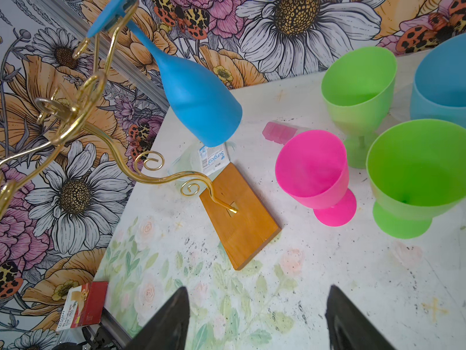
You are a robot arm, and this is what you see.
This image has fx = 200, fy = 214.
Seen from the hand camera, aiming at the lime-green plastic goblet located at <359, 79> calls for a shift up.
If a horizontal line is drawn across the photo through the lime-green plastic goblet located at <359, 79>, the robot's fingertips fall below it.
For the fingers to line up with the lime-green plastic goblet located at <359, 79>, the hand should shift 14.0 cm to the right.
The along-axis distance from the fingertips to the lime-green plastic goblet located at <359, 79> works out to 24.6 cm.
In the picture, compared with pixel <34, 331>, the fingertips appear higher.
